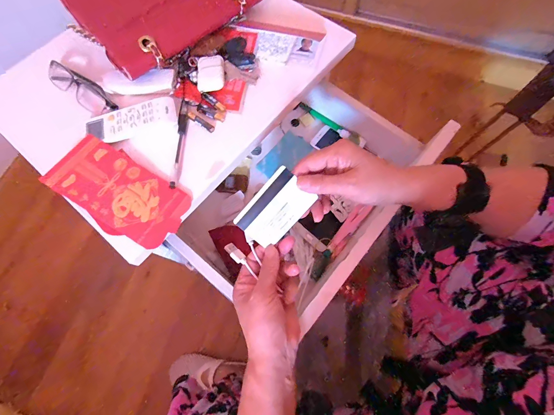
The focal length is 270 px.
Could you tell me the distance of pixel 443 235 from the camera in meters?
0.376

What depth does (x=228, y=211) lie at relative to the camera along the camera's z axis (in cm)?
49.6

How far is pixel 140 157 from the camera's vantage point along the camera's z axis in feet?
1.201

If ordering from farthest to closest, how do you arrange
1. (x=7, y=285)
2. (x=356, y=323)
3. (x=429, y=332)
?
(x=7, y=285), (x=356, y=323), (x=429, y=332)

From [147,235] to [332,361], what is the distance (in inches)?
19.83

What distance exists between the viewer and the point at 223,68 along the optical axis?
39.9cm

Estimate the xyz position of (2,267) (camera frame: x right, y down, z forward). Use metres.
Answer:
(-0.820, 0.178, 0.811)

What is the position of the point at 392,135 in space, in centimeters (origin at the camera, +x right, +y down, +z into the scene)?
(20.2, -12.6, 47.5)

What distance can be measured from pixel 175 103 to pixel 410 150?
1.273ft

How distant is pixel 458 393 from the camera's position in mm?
343

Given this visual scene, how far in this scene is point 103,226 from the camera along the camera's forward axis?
33.9 centimetres

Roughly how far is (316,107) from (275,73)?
0.560 ft

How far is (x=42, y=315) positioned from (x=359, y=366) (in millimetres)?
954

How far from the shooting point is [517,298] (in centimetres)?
35.5

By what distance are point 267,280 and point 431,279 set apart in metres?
0.271

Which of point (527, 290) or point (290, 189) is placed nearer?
point (290, 189)

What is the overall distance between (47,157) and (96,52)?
188 mm

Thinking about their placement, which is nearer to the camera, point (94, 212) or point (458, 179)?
point (458, 179)

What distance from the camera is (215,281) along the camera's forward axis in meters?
0.399

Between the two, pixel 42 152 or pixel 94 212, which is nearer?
pixel 94 212

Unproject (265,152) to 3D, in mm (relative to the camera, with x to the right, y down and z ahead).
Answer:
(-23, -113, 555)

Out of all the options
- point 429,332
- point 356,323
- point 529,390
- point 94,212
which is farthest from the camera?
point 356,323

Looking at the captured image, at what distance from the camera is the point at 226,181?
20.38 inches
